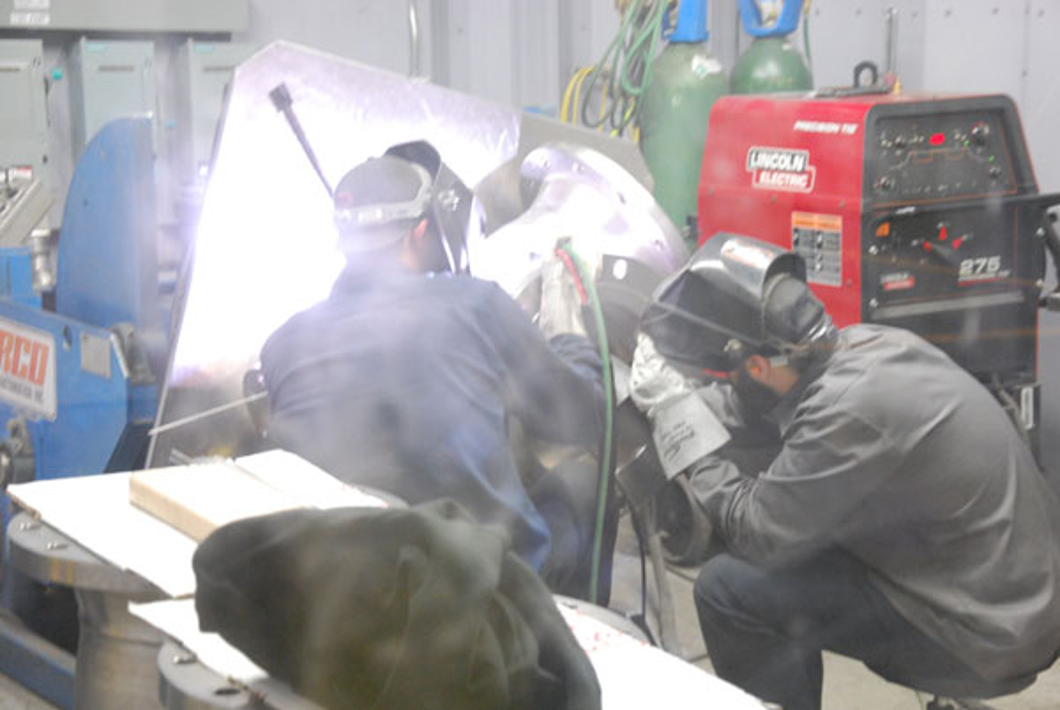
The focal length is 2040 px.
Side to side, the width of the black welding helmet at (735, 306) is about 0.24 m.
